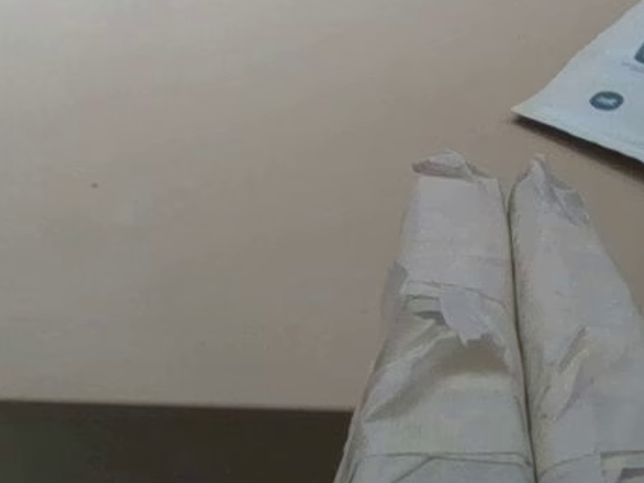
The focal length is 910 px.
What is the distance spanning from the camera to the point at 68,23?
0.426 m

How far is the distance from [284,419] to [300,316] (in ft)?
0.113

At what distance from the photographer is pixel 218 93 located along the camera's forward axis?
37.6 cm

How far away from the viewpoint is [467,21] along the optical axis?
1.274 ft

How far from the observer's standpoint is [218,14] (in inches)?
16.34

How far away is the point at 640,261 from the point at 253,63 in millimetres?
183

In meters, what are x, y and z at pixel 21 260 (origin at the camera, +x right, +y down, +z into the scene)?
(-0.102, 0.007, 0.326)

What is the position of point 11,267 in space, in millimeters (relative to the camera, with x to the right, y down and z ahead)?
(-105, 9, 325)

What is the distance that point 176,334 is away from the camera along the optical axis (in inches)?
11.61

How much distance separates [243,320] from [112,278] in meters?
0.051

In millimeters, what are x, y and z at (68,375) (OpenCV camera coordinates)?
(-77, 41, 289)

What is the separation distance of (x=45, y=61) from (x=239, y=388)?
20.0cm

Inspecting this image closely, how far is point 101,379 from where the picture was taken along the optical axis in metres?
0.287

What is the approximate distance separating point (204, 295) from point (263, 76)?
0.115 m

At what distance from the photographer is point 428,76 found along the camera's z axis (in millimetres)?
366

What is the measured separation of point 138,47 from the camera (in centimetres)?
40.5

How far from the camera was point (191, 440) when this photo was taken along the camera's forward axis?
29.1 cm
